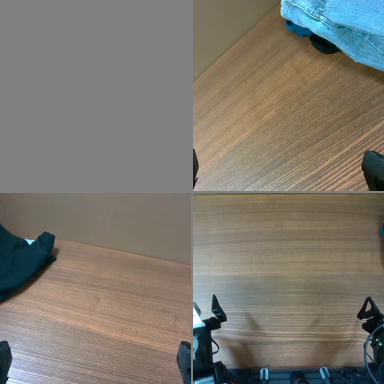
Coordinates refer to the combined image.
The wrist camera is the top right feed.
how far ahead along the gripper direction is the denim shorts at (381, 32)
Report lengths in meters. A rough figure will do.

0.13 meters from the fingertips.

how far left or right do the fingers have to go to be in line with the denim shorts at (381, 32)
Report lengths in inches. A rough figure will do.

4 inches to the right, more or less.

